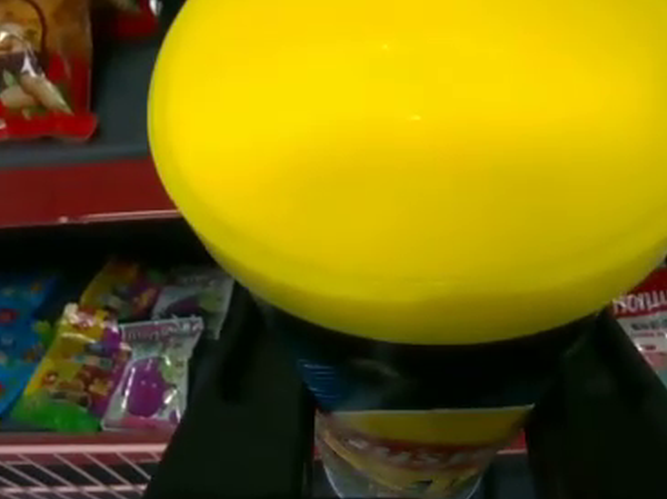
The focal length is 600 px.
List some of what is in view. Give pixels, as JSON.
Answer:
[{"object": "held can", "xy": [402, 427]}]

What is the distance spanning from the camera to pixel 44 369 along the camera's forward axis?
30.43 inches

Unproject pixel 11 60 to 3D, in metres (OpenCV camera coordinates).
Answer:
(-0.214, -0.126, 0.404)

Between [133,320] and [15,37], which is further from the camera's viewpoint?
[133,320]

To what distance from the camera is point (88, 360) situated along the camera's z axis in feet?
2.523

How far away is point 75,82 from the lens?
41.7 cm

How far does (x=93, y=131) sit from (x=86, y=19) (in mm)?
102

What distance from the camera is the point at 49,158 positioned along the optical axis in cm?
40.0

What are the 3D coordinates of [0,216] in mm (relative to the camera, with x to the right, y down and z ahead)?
(-226, -22, 414)

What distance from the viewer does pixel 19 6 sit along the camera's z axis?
16.11 inches

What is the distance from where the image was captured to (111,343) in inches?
30.66

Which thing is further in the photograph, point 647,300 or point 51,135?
point 647,300

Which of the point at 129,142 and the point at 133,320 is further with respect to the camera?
the point at 133,320

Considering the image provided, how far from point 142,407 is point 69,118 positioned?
0.417m

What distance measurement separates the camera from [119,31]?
51.3cm

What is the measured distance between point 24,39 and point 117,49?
0.320ft

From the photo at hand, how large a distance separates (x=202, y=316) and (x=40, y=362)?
8.46 inches

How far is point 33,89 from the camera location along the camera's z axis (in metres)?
0.404
